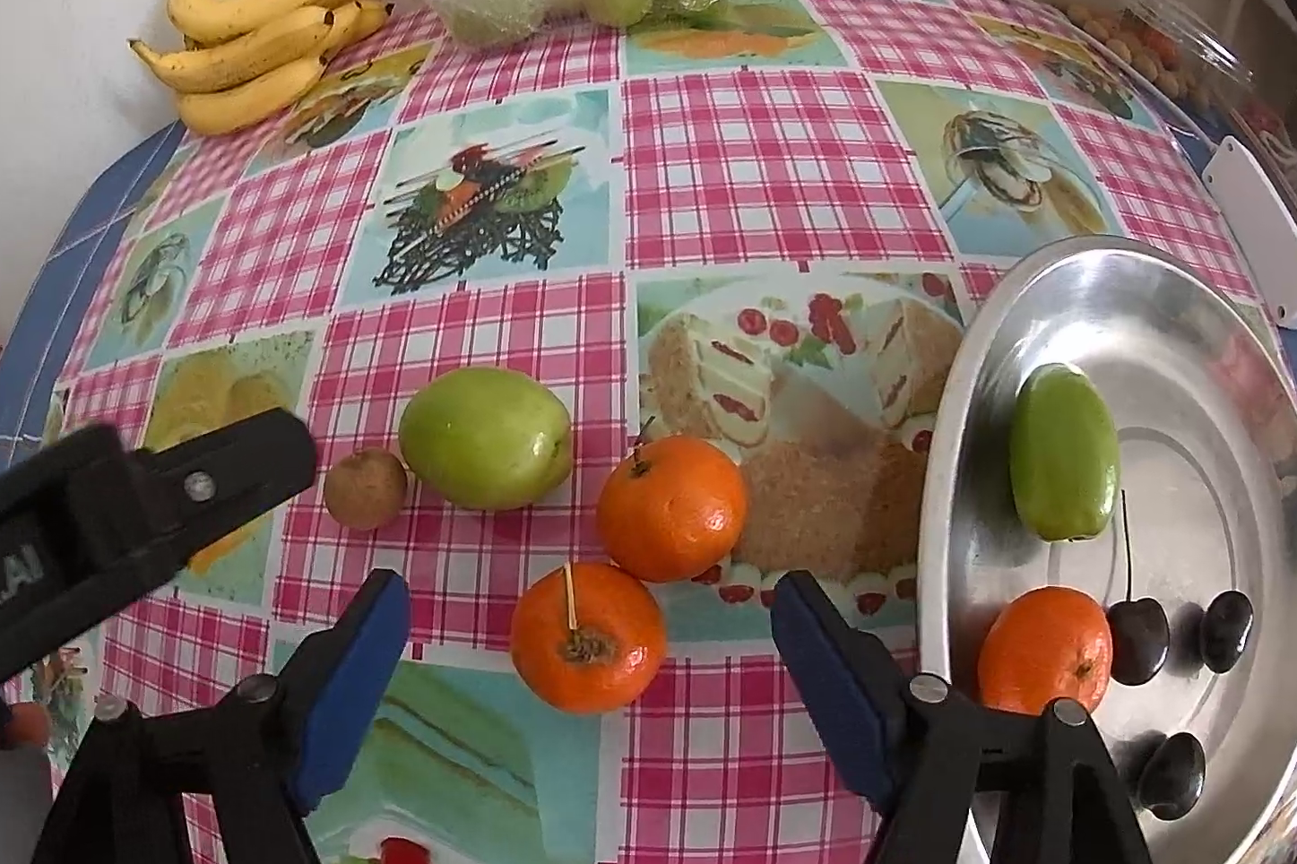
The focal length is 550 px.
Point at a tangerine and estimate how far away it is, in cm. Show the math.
Pixel: (676, 501)
Edge pixels: (623, 567), (723, 452)
Size in pixels = sqrt((723 - 623)^2 + (567 - 452)^2) = 152 px
Actual size ≈ 3.5 cm
Distance = focal length * actual size / size in pixels = 550 * 3.5 / 152 = 12.7 cm
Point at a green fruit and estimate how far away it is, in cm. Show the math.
Pixel: (487, 436)
Edge pixels: (485, 367), (485, 509)
Size in pixels = 509 - 367 = 142 px
Actual size ≈ 3.7 cm
Distance = focal length * actual size / size in pixels = 550 * 3.7 / 142 = 14.3 cm
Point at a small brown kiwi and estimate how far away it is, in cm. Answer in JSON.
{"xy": [367, 485], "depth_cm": 15.0}
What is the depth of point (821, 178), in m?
0.185
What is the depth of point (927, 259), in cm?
16.2
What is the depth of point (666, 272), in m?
0.180
